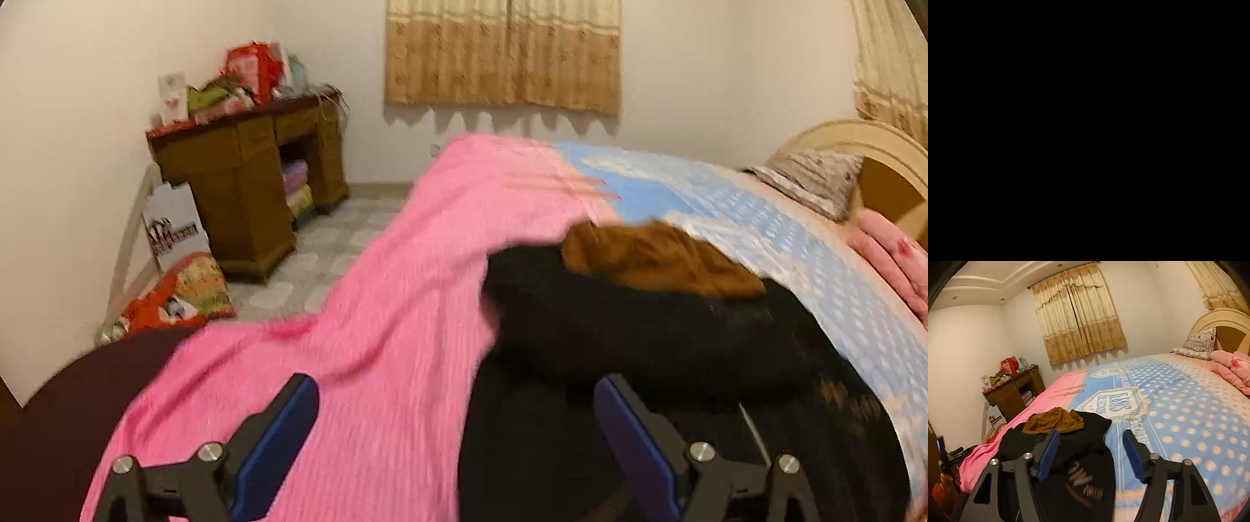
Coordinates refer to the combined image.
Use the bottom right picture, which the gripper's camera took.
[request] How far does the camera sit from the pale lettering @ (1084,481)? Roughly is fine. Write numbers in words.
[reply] Twenty-four centimetres
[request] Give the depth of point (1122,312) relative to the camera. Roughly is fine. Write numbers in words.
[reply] One hundred fifty-four centimetres
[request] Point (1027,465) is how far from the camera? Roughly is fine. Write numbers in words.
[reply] Seven centimetres
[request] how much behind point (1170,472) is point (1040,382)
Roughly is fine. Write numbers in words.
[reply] Two hundred nineteen centimetres
